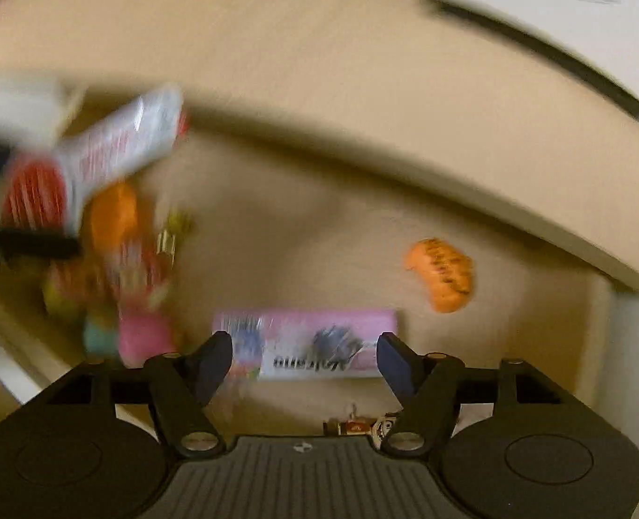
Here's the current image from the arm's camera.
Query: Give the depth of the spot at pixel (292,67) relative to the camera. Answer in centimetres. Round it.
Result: 22 cm, roughly.
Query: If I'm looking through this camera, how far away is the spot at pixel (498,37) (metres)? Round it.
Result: Estimated at 0.23 m.
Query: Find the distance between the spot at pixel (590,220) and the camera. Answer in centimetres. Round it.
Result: Depth: 17 cm.
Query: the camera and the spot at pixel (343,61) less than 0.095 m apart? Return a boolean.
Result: false
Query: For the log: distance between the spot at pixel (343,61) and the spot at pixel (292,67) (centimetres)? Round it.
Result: Estimated: 4 cm.
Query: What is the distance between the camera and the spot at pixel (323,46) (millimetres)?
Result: Its depth is about 229 mm.
